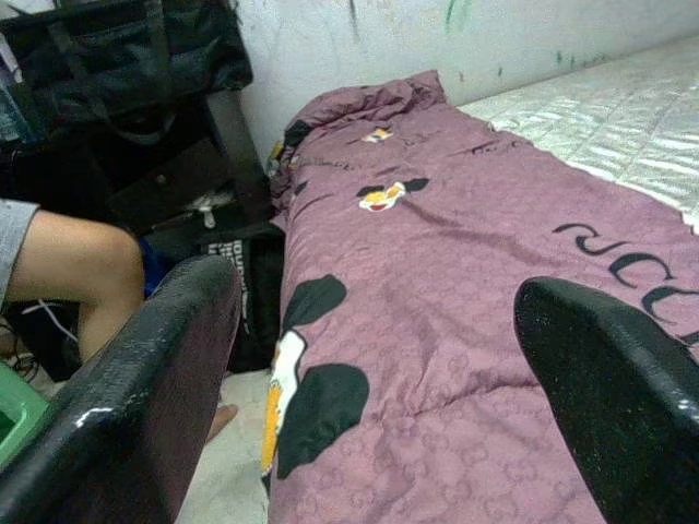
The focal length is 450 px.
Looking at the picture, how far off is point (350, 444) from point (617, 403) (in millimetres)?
253

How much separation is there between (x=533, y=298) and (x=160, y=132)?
1024mm

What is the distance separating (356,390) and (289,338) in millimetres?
138

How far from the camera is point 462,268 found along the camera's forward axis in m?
0.460

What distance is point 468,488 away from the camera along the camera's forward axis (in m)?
0.231

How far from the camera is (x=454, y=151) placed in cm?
84.7

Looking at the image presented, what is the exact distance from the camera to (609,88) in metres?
1.070

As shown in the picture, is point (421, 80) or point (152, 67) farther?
point (421, 80)

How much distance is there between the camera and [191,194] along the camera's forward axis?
3.546ft

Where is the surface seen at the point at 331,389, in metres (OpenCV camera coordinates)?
(-0.015, 0.104, 0.353)

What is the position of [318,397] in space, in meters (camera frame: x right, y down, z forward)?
(-0.025, 0.110, 0.351)

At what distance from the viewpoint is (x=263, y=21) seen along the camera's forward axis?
1.281 meters

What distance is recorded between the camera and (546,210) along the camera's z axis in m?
0.514

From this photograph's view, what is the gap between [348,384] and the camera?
13.79 inches

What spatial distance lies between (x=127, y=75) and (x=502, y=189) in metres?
0.803

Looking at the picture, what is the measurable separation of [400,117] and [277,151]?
379 mm

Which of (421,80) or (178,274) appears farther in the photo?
(421,80)

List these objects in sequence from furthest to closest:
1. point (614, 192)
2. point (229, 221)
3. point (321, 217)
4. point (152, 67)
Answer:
1. point (229, 221)
2. point (152, 67)
3. point (321, 217)
4. point (614, 192)

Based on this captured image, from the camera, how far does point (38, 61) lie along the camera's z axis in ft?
3.004

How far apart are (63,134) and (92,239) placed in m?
0.384

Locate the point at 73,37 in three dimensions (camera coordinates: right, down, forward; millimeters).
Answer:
(-559, -447, 900)

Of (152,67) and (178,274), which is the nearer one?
(178,274)

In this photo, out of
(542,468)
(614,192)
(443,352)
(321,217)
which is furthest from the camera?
(321,217)
